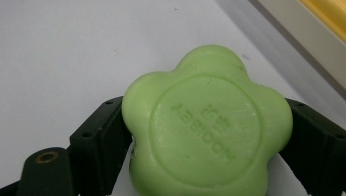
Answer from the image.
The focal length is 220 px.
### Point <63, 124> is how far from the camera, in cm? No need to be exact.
12 cm

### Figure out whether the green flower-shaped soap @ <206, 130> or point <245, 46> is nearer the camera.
The green flower-shaped soap @ <206, 130>

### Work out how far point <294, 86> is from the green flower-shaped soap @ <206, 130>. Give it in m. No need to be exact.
0.07 m

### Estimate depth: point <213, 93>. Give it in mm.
68 mm

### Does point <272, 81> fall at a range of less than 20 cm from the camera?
Yes

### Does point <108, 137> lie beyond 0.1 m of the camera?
No

